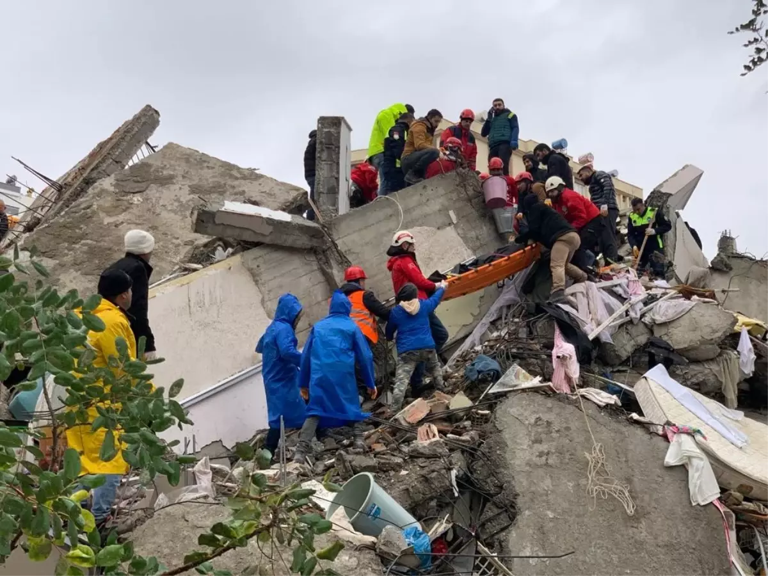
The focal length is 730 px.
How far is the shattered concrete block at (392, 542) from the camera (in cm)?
430.1
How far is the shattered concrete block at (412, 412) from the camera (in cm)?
650.0
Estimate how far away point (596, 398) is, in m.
6.03
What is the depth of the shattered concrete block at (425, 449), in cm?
557.4
